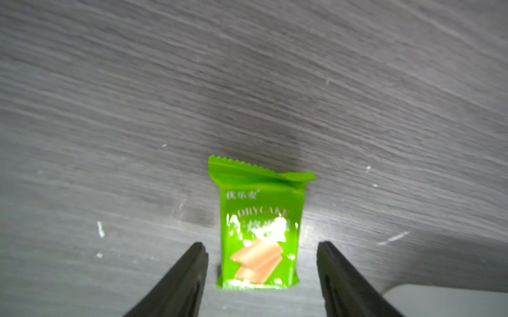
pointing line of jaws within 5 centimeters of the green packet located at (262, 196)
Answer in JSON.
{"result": true}
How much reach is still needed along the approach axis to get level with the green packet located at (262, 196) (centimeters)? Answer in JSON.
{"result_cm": 0.8}
